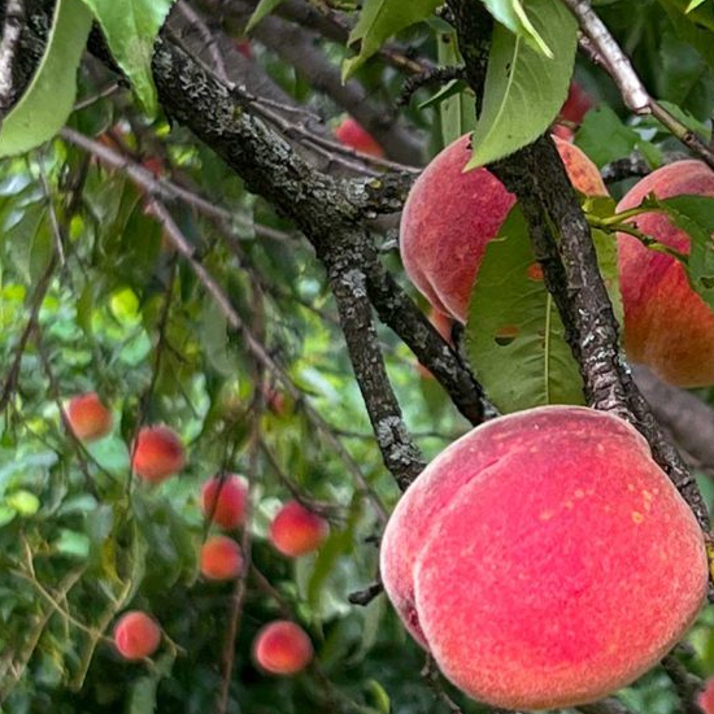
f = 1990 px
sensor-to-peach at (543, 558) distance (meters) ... 0.482
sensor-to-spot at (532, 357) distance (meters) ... 0.568
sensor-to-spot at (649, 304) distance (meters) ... 0.635
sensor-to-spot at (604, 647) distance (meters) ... 0.480
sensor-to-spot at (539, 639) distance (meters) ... 0.480
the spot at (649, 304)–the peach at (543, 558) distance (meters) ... 0.173
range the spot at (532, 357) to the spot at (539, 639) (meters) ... 0.110
